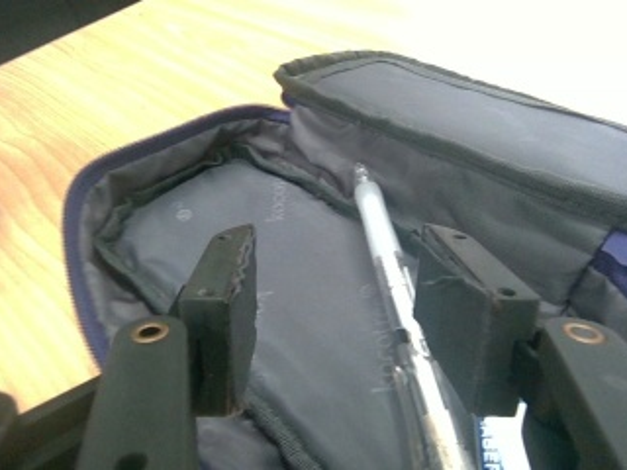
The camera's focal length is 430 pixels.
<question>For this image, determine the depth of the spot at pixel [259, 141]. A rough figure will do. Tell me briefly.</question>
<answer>Approximately 23 centimeters.</answer>
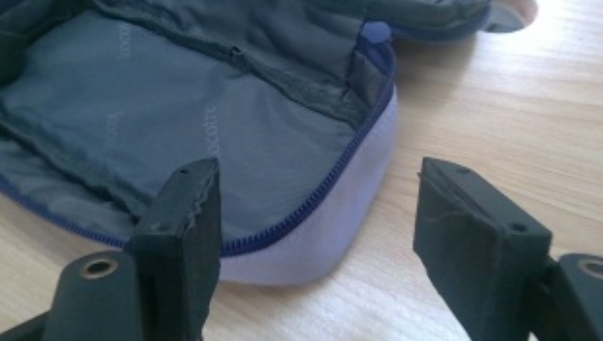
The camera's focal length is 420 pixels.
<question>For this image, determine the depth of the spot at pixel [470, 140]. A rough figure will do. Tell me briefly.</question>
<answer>Approximately 20 centimeters.</answer>
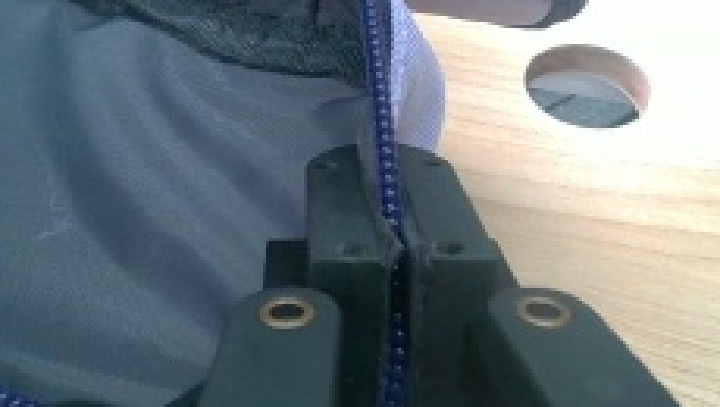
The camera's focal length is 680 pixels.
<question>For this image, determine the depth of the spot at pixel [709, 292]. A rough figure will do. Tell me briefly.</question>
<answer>Approximately 22 centimeters.</answer>
